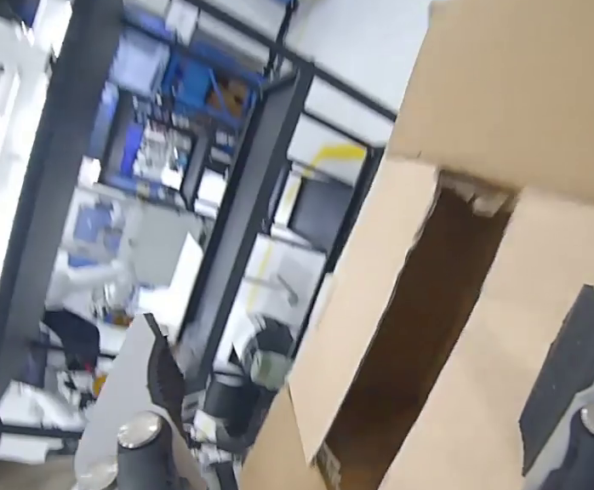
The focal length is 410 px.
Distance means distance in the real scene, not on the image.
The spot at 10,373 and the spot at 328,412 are seventy-one centimetres apart.
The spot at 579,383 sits seven centimetres from the camera.
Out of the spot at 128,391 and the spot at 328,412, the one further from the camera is the spot at 328,412.
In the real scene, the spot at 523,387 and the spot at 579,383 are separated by eleven centimetres, point to point.
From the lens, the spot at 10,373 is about seventy-nine centimetres away.
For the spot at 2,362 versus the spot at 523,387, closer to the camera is the spot at 523,387.
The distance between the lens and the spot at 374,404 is thirty-nine centimetres.
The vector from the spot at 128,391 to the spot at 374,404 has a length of thirty-four centimetres.
